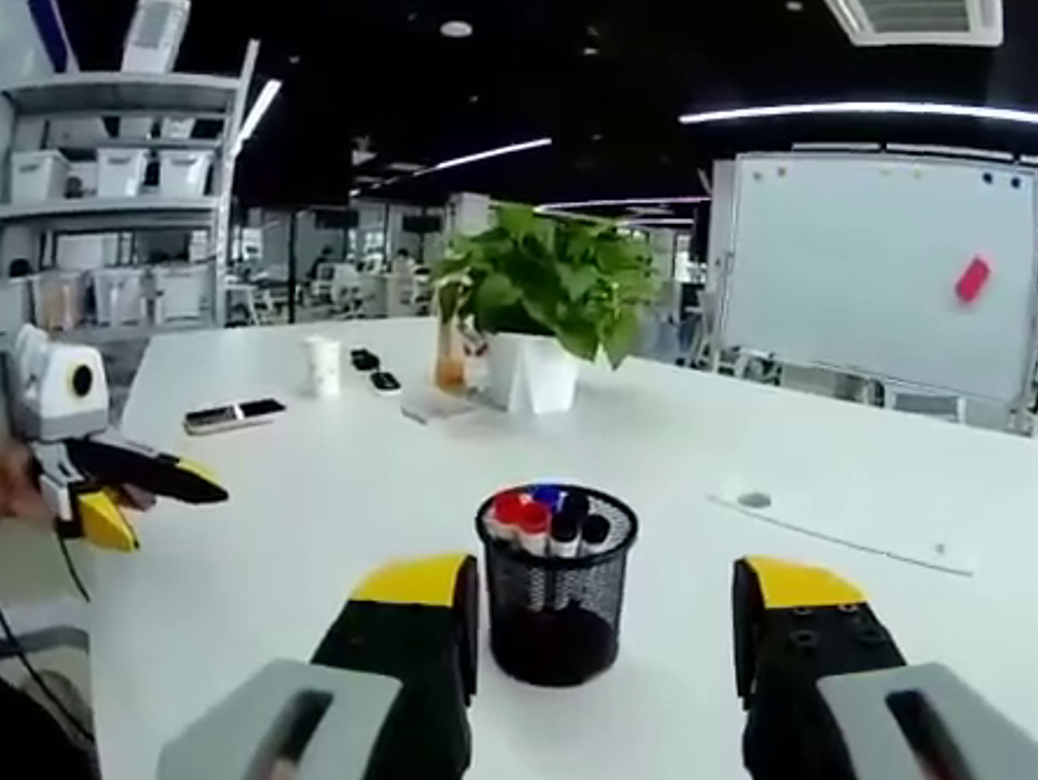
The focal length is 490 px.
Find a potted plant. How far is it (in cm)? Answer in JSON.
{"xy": [555, 289], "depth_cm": 69.2}
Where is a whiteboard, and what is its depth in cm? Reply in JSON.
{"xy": [855, 247], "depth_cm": 114.0}
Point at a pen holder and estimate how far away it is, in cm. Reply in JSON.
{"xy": [555, 608], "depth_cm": 22.7}
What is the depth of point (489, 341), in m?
0.803
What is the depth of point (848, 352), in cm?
117.2
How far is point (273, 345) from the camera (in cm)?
118.8
